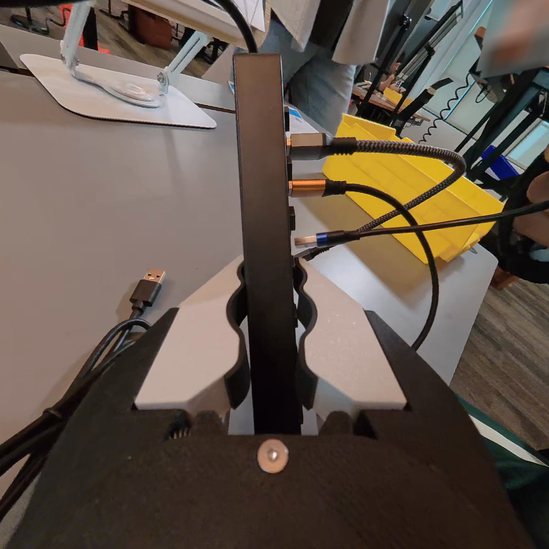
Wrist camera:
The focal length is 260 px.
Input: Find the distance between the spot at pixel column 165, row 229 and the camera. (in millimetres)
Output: In this image, the depth of the spot at pixel column 165, row 229 is roughly 242 millimetres.
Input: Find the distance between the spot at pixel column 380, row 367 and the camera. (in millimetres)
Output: In this image, the depth of the spot at pixel column 380, row 367 is roughly 71 millimetres.
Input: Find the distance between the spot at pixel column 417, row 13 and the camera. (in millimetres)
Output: In this image, the depth of the spot at pixel column 417, row 13 is roughly 1052 millimetres.
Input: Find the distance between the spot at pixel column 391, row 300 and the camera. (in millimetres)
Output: In this image, the depth of the spot at pixel column 391, row 300 is roughly 307 millimetres.
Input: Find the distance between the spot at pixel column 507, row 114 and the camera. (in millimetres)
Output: In this image, the depth of the spot at pixel column 507, row 114 is roughly 1336 millimetres.
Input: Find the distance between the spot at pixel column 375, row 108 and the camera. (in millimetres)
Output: In this image, the depth of the spot at pixel column 375, row 108 is roughly 3722 millimetres.
